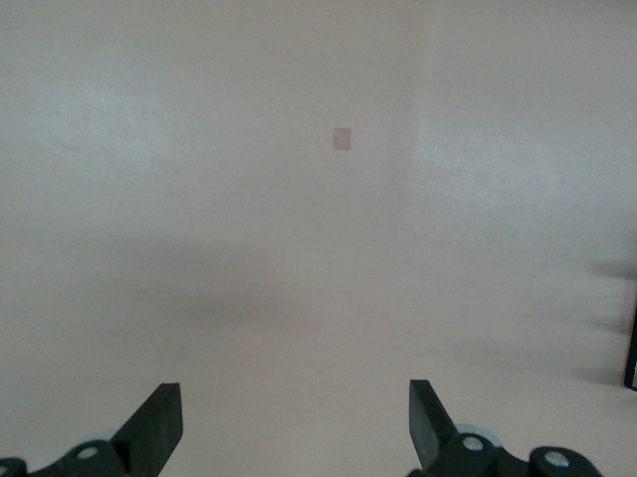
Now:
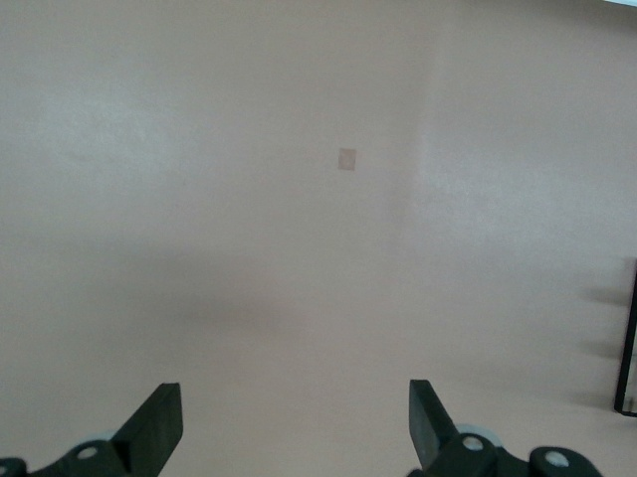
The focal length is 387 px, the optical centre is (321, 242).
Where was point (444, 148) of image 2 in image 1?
[442, 123]
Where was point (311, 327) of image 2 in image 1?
[311, 311]
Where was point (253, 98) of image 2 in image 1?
[243, 80]
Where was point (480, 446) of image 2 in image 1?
on the gripper
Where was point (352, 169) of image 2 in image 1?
[348, 149]
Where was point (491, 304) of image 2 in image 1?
[494, 282]
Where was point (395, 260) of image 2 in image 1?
[395, 241]
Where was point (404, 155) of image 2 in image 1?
[401, 132]
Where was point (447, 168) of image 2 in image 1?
[445, 144]
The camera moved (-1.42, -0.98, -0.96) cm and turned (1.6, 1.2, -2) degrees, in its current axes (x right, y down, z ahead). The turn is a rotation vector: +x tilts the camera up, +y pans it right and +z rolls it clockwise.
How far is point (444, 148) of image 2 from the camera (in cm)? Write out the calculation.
Match in image 1: (442, 123)
Lens distortion: small
Corrected for the turn = (442, 123) rotated by (-1.6, -1.2, 2) degrees = (436, 140)
Shift in x = 436 - 444 = -8 px, too small to triangulate
Estimated depth ≈ 54.1 cm
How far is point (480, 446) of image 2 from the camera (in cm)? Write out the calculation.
Match in image 1: it moves with the camera, so can't triangulate
Estimated depth ≈ 10.1 cm
